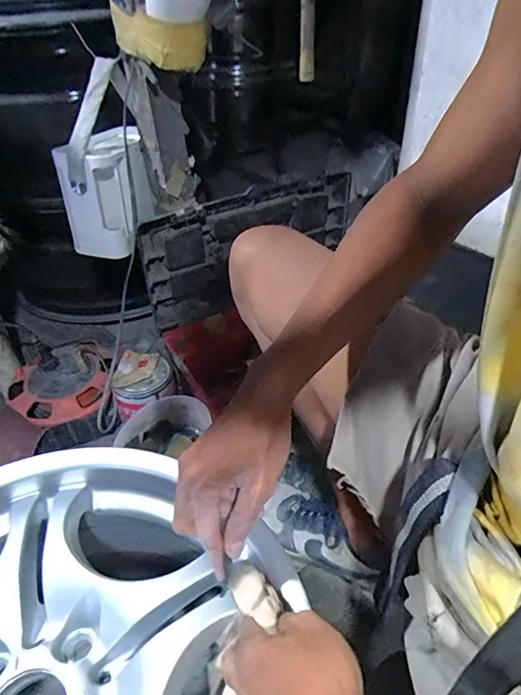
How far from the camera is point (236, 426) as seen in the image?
1.129ft

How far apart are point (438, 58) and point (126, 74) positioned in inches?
16.35

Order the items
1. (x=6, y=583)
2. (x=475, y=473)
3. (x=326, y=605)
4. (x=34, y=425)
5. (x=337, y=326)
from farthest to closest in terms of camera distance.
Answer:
(x=34, y=425) > (x=326, y=605) > (x=6, y=583) > (x=337, y=326) > (x=475, y=473)

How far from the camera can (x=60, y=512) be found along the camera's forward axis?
0.462 metres

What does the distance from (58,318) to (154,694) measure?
2.815 ft

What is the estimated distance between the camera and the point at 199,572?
403 mm

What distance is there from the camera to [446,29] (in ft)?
1.850

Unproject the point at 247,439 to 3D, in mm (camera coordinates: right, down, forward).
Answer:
(-10, 69, 341)

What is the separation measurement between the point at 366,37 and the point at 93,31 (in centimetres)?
116.3

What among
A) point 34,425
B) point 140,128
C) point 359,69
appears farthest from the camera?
point 359,69

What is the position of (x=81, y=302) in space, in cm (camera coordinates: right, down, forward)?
(-41.6, -10.5, 104.5)

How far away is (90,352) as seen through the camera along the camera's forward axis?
2.776 ft

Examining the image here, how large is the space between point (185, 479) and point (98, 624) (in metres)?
0.172

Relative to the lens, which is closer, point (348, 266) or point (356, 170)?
point (348, 266)

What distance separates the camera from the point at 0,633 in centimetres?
39.4

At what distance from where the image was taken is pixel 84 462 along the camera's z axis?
0.493 meters

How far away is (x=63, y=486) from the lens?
50.1cm

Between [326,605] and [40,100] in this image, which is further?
[40,100]

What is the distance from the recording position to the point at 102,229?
687mm

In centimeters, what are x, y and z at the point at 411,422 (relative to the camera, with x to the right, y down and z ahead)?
(13.9, 6.9, 41.4)

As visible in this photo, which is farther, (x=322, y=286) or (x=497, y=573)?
(x=322, y=286)

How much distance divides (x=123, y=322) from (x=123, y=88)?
0.561m

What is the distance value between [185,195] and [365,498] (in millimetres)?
539
